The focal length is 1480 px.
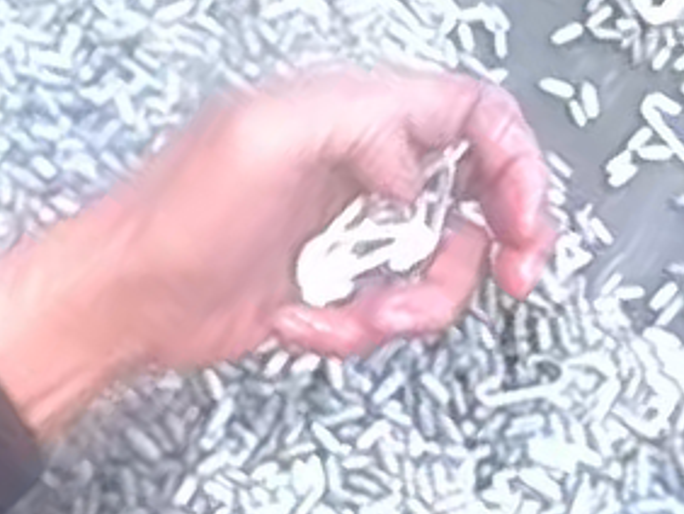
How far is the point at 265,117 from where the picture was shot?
13.90 inches

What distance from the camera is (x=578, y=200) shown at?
0.563 meters

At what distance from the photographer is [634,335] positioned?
0.548 metres

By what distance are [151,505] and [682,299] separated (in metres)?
0.209

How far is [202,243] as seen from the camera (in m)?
0.361

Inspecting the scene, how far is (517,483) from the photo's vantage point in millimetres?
513

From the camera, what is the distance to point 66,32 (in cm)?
57.0

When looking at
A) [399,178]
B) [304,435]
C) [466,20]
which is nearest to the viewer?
[399,178]

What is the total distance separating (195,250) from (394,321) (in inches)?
2.12

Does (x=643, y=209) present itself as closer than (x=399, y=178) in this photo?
No

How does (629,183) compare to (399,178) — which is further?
(629,183)

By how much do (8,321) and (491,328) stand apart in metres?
0.219

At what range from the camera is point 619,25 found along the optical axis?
0.571 meters

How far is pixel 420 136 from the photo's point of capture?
37.8cm

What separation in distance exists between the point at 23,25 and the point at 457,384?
0.701ft

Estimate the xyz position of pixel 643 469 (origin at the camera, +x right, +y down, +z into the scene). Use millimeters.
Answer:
(108, 76, 527)

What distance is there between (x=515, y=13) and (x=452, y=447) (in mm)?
176

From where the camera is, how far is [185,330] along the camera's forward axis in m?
0.383

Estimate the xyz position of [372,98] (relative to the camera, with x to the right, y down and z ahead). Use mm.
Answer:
(7, -39, 360)

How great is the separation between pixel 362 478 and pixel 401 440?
2.0cm

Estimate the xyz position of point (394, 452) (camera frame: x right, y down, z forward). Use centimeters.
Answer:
(1.8, 6.7, 51.7)

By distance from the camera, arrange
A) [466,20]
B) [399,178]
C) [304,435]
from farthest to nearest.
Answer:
1. [466,20]
2. [304,435]
3. [399,178]
